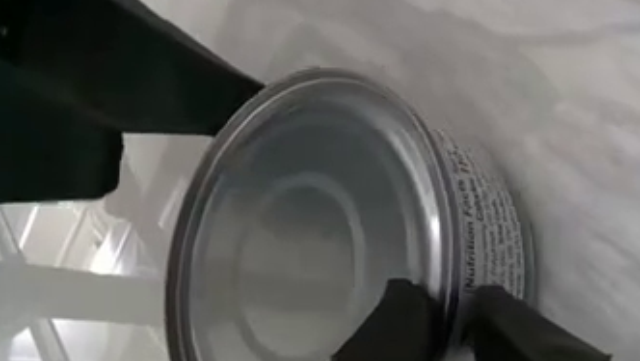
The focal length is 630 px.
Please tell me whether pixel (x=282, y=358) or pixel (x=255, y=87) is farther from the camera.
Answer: pixel (x=255, y=87)
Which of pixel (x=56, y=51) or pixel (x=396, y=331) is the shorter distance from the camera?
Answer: pixel (x=396, y=331)
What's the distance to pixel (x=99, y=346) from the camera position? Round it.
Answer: 26 cm
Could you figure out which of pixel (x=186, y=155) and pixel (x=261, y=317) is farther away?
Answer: pixel (x=186, y=155)
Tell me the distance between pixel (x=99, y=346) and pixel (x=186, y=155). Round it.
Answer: 9 cm
